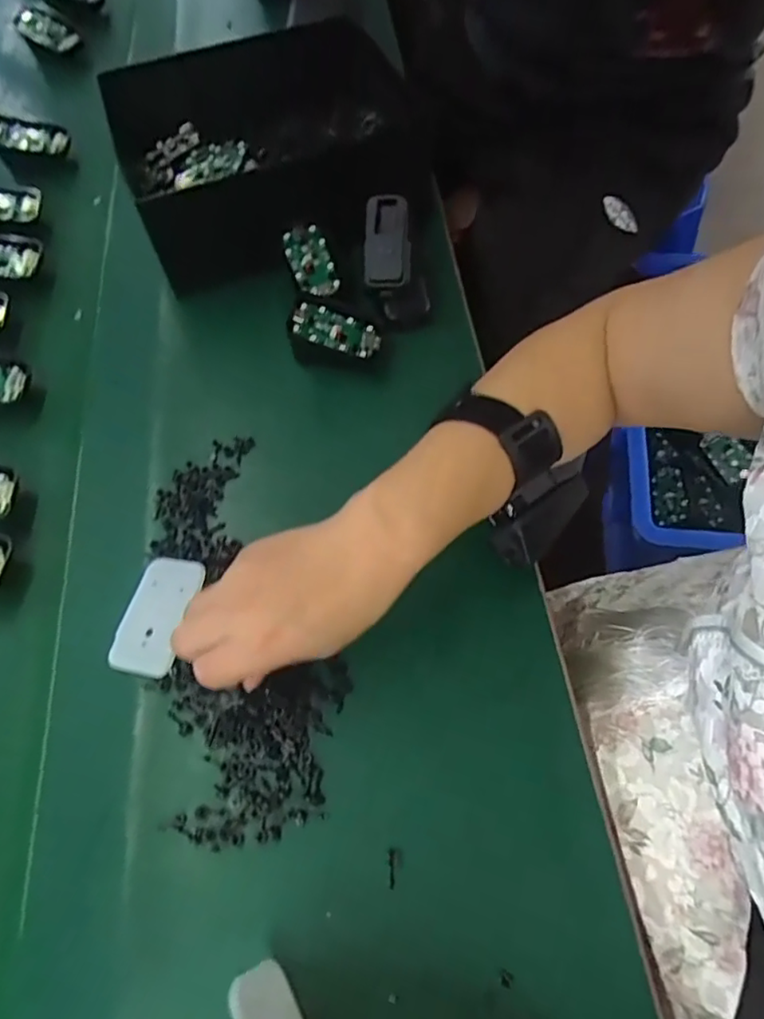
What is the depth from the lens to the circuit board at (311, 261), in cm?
47.6
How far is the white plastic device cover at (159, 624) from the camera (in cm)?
35.5
